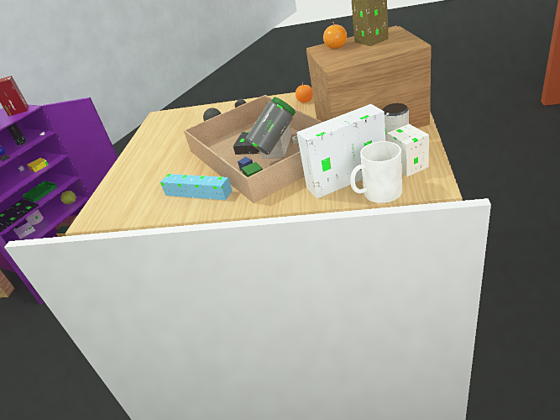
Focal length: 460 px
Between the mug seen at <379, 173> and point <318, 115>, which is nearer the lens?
The mug seen at <379, 173>.
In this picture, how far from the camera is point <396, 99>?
1.25m.
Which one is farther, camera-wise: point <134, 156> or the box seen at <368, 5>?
Point <134, 156>.
